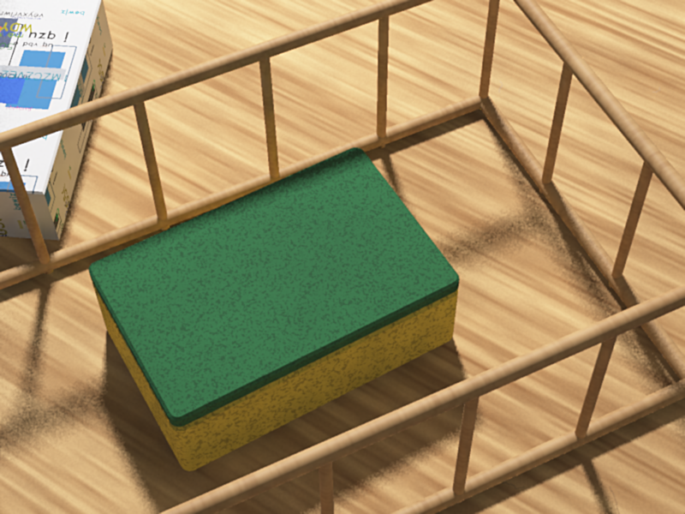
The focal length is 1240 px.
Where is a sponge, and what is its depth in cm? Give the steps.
Pixel: (275, 304)
Edge pixels: (130, 373), (421, 225)
Apparent size = √((421 - 130)² + (373 - 225)²) = 326 px
Actual size ≈ 11.5 cm
Distance = focal length · actual size / apparent size = 1240 · 11.5 / 326 = 43.7 cm
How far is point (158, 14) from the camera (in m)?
0.56
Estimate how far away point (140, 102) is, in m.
0.43
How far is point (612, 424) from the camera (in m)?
0.43
